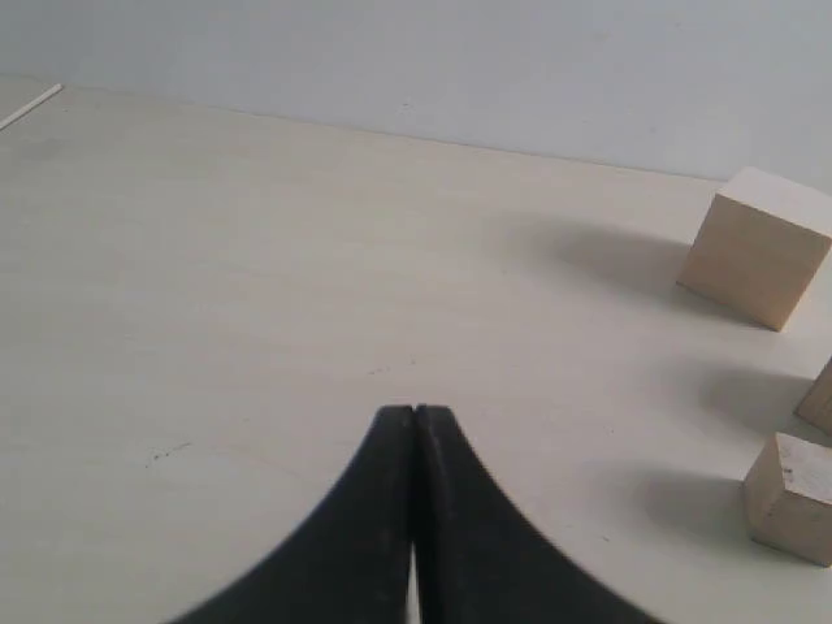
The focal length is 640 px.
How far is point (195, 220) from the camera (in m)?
0.498
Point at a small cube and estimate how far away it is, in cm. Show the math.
Position in the image: (761, 246)
Edges: (731, 306), (791, 182)
Apparent span = sqrt((791 - 731)^2 + (306 - 182)^2) = 138 px
Real span: about 9.9 cm
Depth = focal length * real span / apparent span = 640 * 9.9 / 138 = 45.9 cm
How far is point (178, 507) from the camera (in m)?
0.297
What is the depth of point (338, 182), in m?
0.579
